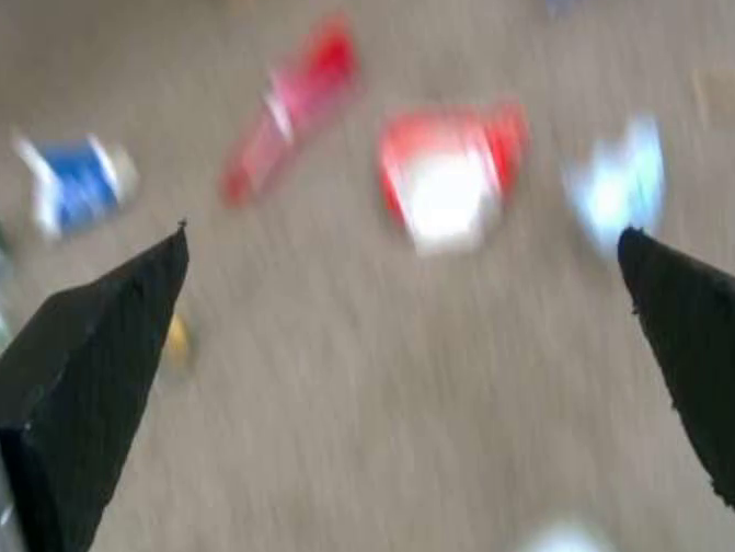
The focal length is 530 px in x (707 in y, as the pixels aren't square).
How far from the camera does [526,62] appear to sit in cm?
64.1

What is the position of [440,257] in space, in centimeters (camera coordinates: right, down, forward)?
(7.3, -1.4, 52.8)

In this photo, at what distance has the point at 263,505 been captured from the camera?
446mm

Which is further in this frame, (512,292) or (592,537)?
(512,292)

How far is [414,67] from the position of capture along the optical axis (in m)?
0.681

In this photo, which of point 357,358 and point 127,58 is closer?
point 357,358

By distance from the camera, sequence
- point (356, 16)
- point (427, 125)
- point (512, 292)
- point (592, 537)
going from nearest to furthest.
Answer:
point (592, 537) → point (512, 292) → point (427, 125) → point (356, 16)

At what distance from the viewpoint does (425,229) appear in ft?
1.706

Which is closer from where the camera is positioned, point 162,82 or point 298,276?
point 298,276

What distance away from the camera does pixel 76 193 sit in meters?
0.634

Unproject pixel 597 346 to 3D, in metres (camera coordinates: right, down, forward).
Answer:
(0.197, 0.045, 0.452)

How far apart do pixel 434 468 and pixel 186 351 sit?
265 mm

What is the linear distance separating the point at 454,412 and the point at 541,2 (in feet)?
1.512

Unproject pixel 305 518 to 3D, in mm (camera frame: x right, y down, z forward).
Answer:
(-52, 149, 434)

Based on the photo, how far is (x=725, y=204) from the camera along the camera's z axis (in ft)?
1.610

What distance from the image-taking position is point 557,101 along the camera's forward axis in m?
0.598

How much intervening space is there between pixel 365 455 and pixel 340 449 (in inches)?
0.91

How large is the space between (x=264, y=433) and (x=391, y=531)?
0.444 ft

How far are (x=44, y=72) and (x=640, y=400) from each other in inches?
37.82

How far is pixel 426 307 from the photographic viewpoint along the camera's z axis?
1.658 feet

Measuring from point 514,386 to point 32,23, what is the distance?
103.6 centimetres

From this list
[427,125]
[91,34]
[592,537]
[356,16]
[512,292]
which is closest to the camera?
[592,537]

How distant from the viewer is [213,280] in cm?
57.5
